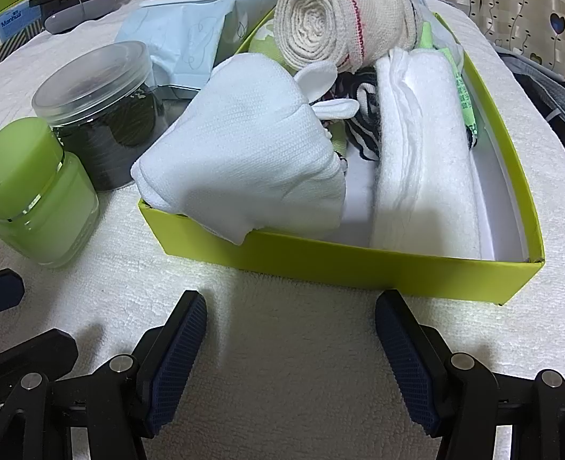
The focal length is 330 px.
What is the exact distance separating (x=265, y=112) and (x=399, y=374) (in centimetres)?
9.0

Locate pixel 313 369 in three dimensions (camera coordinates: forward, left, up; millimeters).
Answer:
(109, -11, -49)

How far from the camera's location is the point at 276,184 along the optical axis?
9.2cm

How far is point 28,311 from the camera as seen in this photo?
4.79 inches

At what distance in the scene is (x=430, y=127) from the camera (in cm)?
11.4

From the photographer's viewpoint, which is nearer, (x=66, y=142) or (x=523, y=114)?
(x=66, y=142)

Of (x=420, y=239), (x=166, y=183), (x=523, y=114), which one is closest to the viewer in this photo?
(x=166, y=183)

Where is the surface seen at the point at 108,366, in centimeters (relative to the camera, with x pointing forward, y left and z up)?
(7.3, 4.6, -3.7)

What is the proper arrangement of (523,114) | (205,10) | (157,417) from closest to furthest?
(157,417) < (205,10) < (523,114)

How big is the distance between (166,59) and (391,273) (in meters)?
0.17

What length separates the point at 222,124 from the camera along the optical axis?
9.1 centimetres

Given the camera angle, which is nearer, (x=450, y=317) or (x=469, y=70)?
(x=450, y=317)

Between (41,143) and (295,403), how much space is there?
0.14m

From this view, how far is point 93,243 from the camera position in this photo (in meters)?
0.14

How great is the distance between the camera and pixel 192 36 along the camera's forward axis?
16.7 centimetres

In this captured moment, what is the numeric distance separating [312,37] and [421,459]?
0.17 m

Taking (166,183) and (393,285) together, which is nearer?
(166,183)

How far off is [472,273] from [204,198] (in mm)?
92

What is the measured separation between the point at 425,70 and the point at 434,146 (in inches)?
1.52

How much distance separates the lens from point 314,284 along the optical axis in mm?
128

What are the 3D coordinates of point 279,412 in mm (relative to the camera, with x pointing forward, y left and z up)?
(101, 1, -63)

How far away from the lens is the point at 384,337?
10.6 centimetres

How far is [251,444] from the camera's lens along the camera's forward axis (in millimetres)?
94
